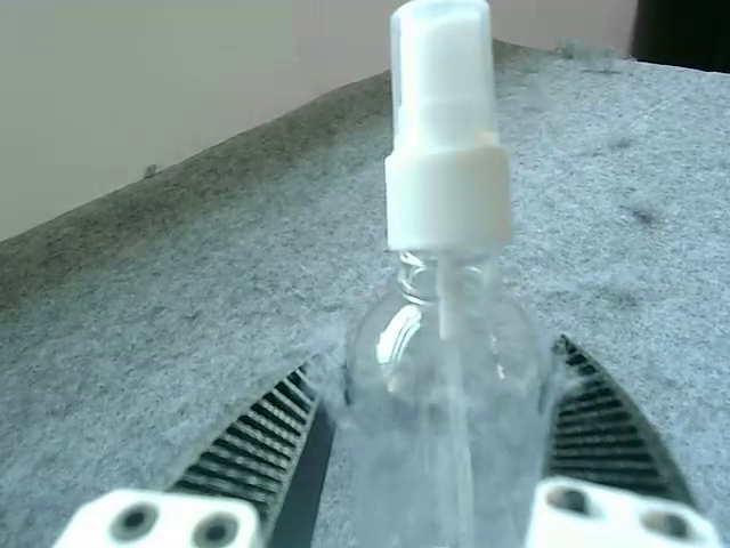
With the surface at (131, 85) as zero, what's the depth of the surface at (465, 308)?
-32.5 cm
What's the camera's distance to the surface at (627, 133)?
43.5 cm
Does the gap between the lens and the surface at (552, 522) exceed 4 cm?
yes
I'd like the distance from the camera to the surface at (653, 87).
49.7 cm
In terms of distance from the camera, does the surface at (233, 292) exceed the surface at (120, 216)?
no
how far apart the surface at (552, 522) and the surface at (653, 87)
53.9 cm
